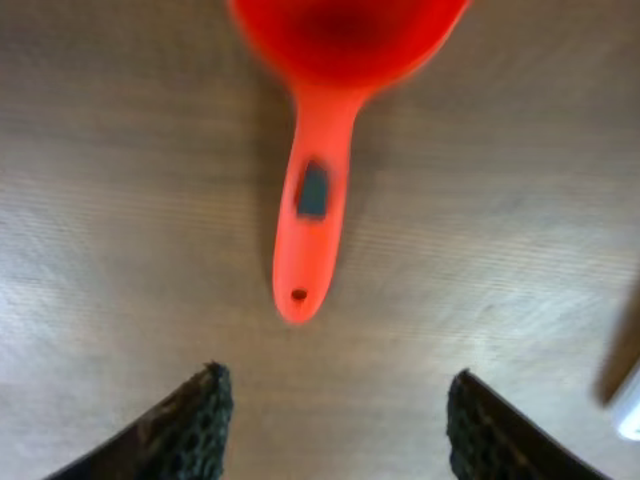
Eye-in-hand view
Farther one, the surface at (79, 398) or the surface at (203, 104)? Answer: the surface at (79, 398)
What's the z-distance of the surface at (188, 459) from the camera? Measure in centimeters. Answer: approx. 8.0 cm
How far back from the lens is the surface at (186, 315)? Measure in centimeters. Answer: approx. 17.5 cm
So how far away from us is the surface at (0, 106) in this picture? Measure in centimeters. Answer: approx. 13.8 cm
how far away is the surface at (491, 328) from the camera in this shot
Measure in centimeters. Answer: approx. 18.2 cm
